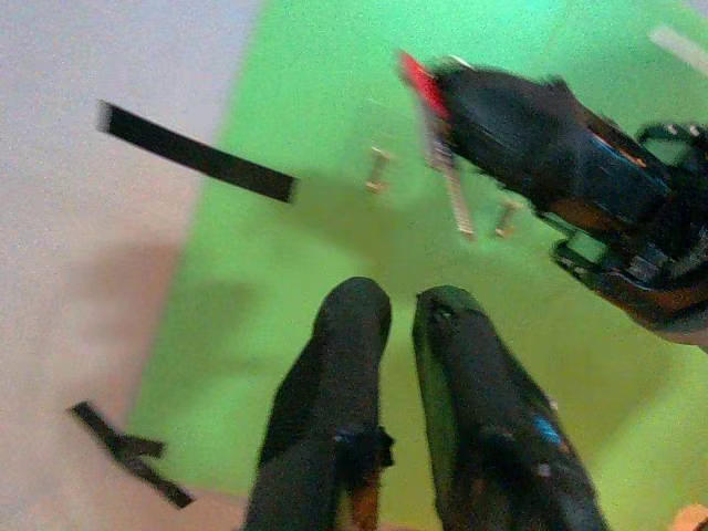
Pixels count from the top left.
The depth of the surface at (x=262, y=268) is 29.9 centimetres.
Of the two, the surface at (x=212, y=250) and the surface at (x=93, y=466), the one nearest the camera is the surface at (x=212, y=250).
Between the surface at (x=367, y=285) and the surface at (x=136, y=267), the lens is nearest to the surface at (x=367, y=285).
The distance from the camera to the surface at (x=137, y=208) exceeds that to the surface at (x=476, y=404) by 20.7 centimetres.
